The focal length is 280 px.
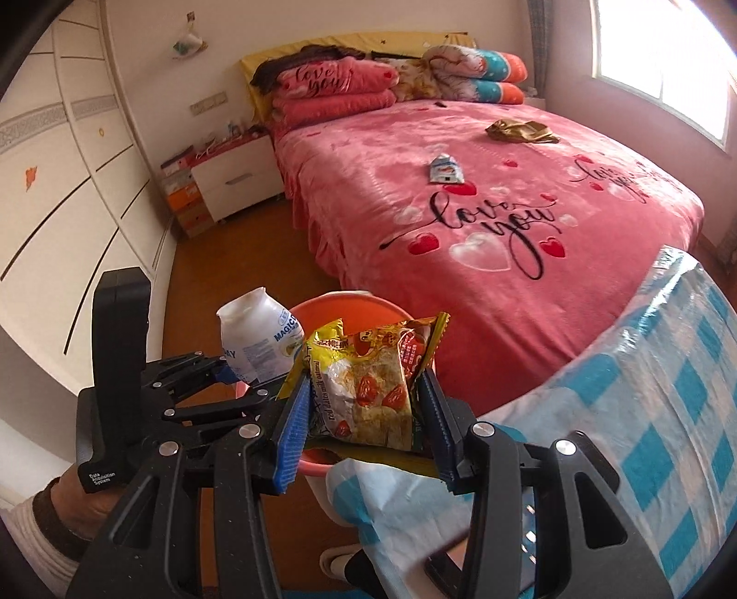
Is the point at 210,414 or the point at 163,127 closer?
the point at 210,414

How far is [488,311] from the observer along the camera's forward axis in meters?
0.339

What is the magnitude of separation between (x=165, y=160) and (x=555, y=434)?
88.99 inches

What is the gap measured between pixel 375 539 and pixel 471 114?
1545mm

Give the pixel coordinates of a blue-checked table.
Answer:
[668,392]

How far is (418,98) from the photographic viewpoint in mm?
1435

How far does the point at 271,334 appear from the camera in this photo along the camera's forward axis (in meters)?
0.177

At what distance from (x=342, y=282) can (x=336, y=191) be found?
25.6 centimetres

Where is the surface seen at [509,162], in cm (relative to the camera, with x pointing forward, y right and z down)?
(68.2, 40.2, -41.5)

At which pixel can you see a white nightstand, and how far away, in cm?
[235, 180], 142.7 cm

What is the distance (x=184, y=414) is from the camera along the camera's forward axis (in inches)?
4.92

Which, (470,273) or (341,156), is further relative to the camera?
(341,156)

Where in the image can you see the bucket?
[350, 304]

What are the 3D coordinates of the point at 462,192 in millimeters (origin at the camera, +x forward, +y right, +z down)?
(577, 203, -252)

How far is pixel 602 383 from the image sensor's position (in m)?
0.162

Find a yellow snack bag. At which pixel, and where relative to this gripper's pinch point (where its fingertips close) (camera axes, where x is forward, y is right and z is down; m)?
(369, 383), offset (-0.023, -0.002, -0.007)

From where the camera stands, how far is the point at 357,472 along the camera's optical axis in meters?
0.174

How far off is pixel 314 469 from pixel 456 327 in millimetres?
245

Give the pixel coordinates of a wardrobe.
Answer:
(55, 161)

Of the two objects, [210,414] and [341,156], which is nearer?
[210,414]

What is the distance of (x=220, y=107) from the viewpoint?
134.6cm

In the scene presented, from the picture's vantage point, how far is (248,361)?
0.578ft
